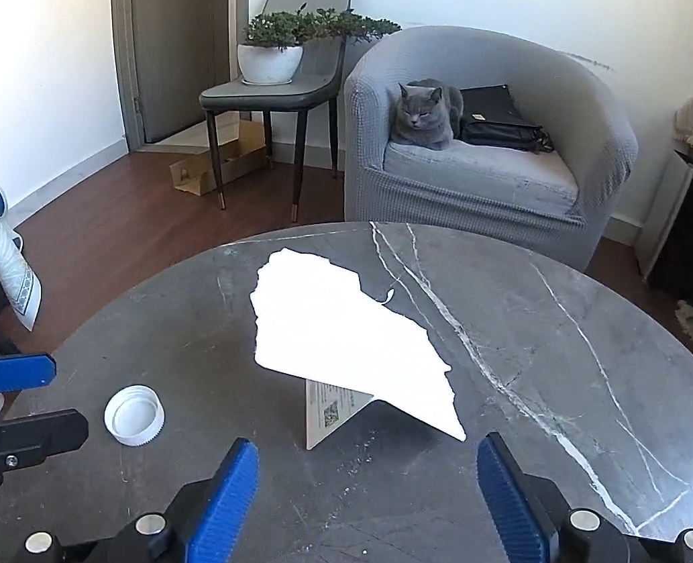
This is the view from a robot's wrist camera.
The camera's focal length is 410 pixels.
Could you estimate how far pixel (334,423) is from the camera? Answer in a sentence.
From the lens, pixel (334,423) is about 167 mm away.
Need depth of pixel (44,217) from the camera. Answer in a sentence.
Pixel (44,217) has a depth from the camera of 1502 mm.
How far is pixel (689,231) from where the picture was taken? Answer in a sentence.
The range from the camera to pixel (689,231) is 1014 mm.
Distance of pixel (379,88) relative to pixel (689,231)? Answer in a sentence.
The vector from pixel (689,231) to pixel (379,88) has a length of 1098 mm.
What's the camera depth reading for pixel (526,114)? Answer in a sentence.
Pixel (526,114) sits 1125 mm from the camera.
is pixel (379,88) more distant from the lens than pixel (149,442)
yes
